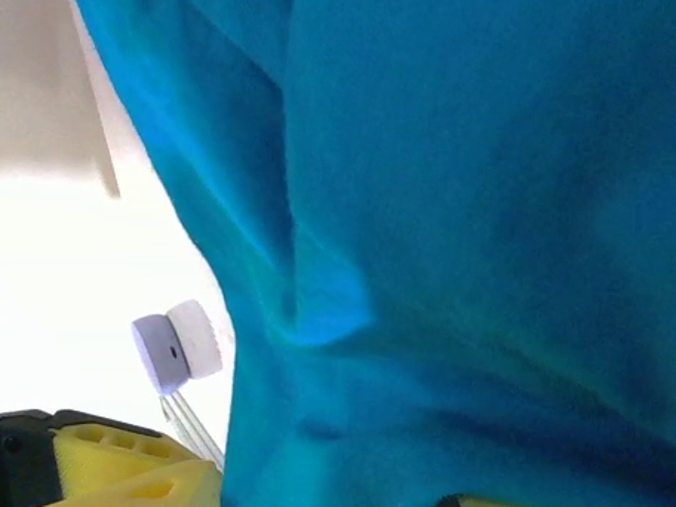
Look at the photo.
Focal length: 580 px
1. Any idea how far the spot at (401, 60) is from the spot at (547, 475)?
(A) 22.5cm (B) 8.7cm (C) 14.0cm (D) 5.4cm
D
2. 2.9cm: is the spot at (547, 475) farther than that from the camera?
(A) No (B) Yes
B
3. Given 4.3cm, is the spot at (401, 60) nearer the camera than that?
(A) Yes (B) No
B
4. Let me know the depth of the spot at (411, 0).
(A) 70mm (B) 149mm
A
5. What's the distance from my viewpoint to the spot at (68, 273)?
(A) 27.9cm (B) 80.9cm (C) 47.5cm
C
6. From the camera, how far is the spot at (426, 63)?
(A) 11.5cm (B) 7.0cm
B
